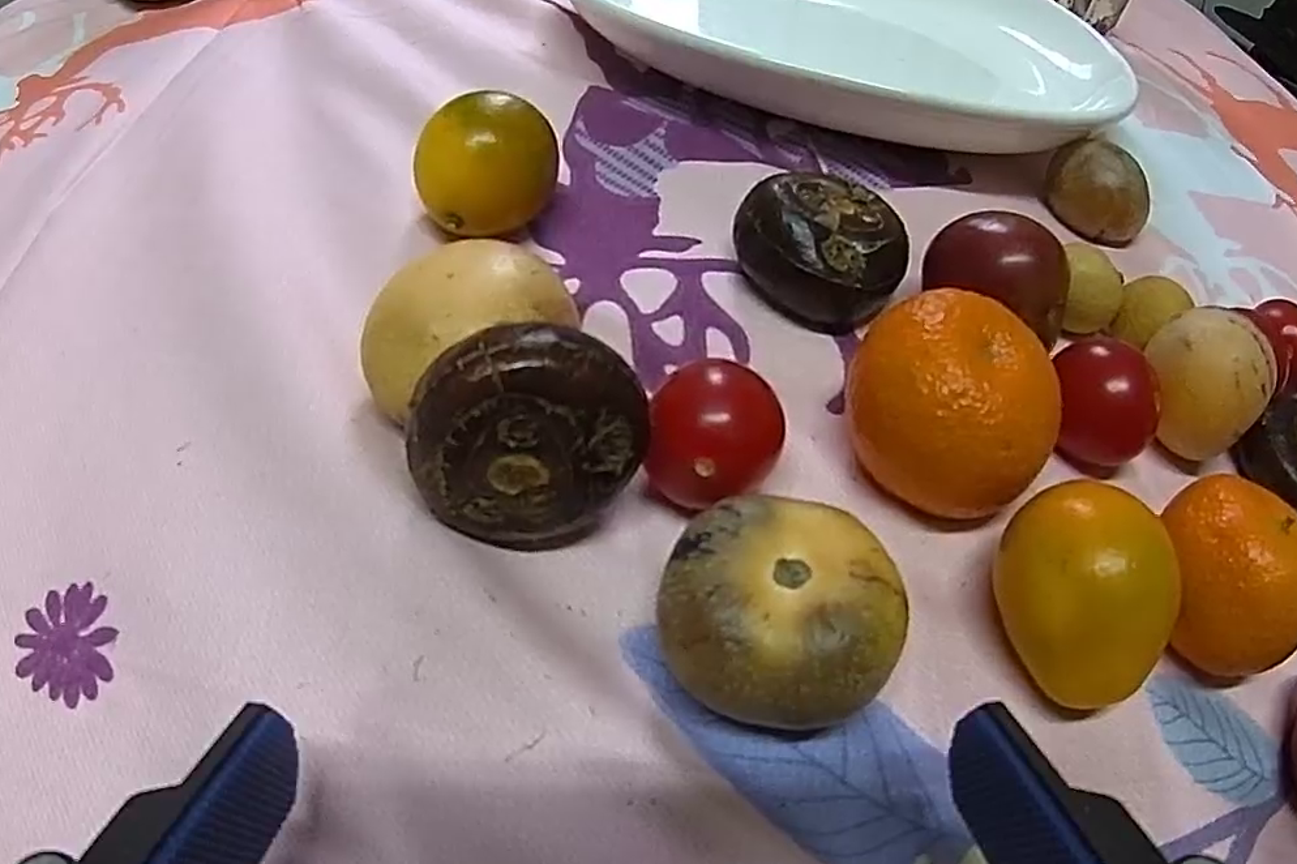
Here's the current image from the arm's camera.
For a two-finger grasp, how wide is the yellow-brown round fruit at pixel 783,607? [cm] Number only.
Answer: 4.0
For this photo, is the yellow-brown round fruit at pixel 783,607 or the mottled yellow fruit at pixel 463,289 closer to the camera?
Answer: yellow-brown round fruit
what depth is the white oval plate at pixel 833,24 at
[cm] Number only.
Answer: 31.1
